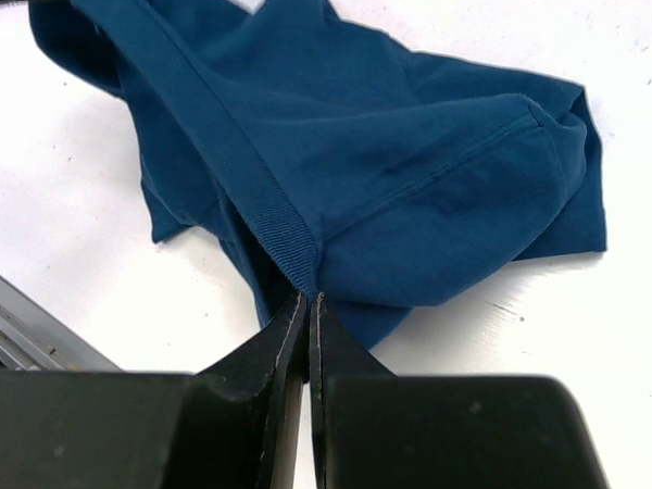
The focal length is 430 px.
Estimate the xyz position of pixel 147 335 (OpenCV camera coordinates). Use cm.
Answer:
(-14.0, 7.1, 33.1)

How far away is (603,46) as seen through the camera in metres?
0.265

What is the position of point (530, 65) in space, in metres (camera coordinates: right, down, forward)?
(0.135, -0.118, 0.279)

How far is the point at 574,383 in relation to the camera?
217 mm

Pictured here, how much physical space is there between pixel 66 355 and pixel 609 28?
474mm

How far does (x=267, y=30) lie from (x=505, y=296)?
21.9 centimetres

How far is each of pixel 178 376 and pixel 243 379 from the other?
0.134 ft

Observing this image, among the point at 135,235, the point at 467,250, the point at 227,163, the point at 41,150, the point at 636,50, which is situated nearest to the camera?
the point at 227,163

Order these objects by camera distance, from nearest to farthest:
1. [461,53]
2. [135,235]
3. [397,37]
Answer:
[461,53] → [397,37] → [135,235]

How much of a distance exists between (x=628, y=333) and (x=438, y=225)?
12.4 cm

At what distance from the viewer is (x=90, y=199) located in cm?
40.2

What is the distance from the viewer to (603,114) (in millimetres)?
253

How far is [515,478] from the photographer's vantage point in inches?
1.22

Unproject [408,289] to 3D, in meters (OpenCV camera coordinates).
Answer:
(0.034, 0.018, 0.174)

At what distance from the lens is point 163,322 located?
12.92 inches

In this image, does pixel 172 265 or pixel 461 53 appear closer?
pixel 461 53

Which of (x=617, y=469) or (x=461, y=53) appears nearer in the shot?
(x=617, y=469)

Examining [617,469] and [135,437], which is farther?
[617,469]

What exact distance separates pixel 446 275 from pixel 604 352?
0.357 feet

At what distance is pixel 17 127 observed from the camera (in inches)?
19.07

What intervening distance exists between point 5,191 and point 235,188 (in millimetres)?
441

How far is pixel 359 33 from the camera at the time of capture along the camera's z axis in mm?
289

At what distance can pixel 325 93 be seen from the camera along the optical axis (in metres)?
0.257
